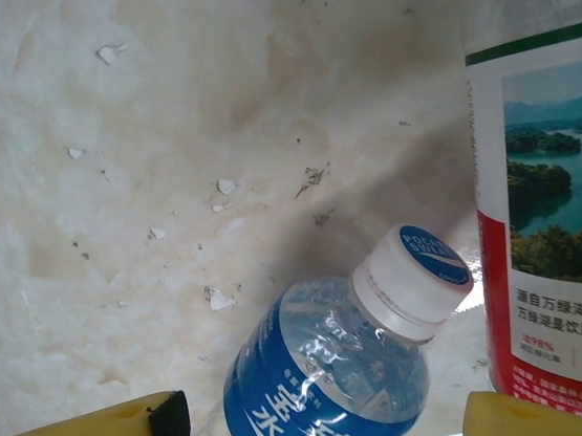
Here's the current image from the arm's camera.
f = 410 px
**Question:** Would you say the lake-labelled bottle at pixel (576, 232) is left or right of the gripper?
a: right b: left
**Answer:** a

**Question:** What is the remaining forward travel for the fingers to reach the blue-labelled bottle at pixel (311, 398)? A rough figure will do.
**Answer:** 2 cm

**Question:** Homework: in the wrist camera image, how far above or below the gripper axis is the lake-labelled bottle at pixel (576, 232)?
a: up 4 cm b: down 4 cm
**Answer:** a

